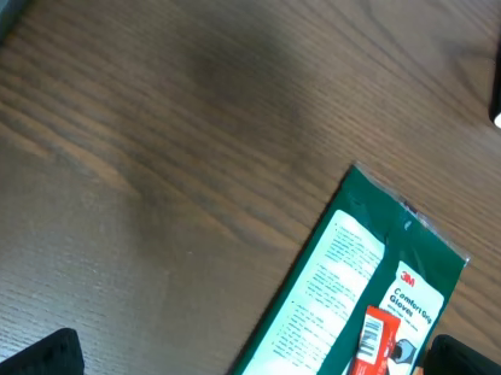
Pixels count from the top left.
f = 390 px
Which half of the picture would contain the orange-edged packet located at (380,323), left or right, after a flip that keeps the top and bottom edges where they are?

left

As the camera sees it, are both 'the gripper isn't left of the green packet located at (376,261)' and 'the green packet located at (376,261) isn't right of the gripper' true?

no

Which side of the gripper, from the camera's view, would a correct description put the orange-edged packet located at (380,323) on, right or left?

right

